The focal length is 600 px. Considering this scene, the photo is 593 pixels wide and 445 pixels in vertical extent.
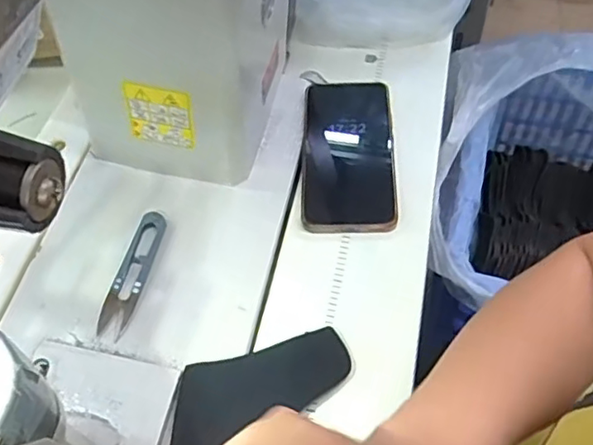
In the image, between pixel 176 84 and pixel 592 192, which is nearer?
pixel 176 84

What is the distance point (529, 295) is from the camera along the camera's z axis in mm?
374

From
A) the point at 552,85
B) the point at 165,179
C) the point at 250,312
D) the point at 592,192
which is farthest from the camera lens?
the point at 592,192

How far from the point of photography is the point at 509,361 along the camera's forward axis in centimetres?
33.3

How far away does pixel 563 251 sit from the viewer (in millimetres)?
392

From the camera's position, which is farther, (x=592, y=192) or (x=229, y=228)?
(x=592, y=192)

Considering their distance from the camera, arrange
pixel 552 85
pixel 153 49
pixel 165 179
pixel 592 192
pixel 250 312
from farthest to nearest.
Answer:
pixel 592 192 > pixel 552 85 > pixel 165 179 > pixel 250 312 > pixel 153 49

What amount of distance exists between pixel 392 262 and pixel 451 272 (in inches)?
7.44

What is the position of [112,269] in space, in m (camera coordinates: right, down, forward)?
(-0.137, 0.035, 0.446)

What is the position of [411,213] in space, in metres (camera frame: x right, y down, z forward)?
(0.090, -0.007, 0.465)

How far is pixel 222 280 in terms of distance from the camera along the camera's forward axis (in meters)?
0.449

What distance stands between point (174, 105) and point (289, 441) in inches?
10.77

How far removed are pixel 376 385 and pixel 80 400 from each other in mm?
212

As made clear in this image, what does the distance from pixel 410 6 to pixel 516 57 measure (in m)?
0.256

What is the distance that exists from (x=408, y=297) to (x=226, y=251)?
146 millimetres

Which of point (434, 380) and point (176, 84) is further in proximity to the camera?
point (176, 84)

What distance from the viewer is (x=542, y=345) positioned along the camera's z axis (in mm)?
342

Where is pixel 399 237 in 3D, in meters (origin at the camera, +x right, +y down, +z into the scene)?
(0.080, 0.012, 0.463)

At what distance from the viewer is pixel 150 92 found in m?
0.417

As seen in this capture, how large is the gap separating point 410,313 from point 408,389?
0.189ft

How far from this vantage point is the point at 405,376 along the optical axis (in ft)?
1.484

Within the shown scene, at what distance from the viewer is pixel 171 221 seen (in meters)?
0.471

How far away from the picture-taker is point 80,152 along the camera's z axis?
0.508 meters
